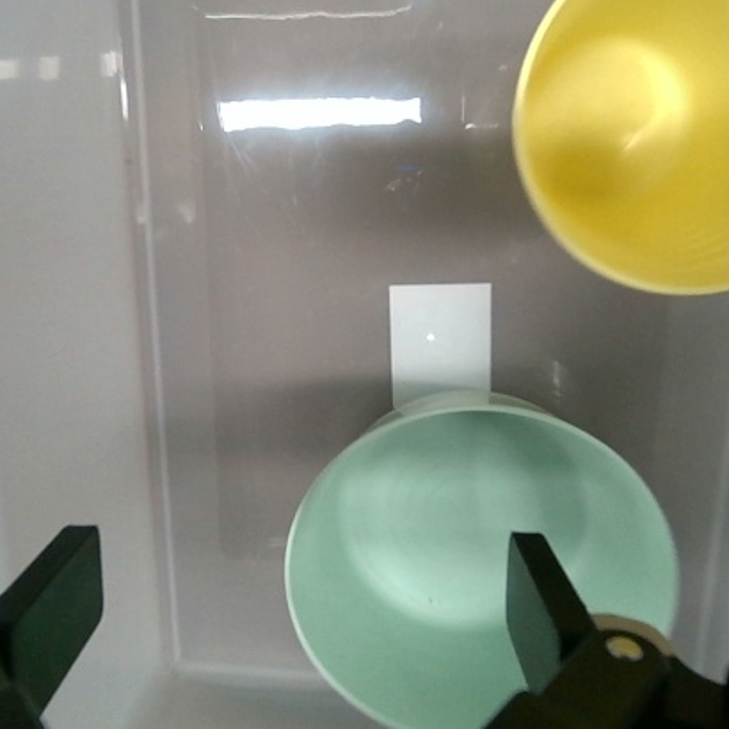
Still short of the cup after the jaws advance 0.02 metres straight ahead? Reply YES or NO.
YES
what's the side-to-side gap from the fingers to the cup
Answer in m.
Right 0.116 metres
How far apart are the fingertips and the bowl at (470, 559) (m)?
About 0.114 metres
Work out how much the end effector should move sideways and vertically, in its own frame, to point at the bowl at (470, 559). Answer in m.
Right 0.055 metres, down 0.040 metres
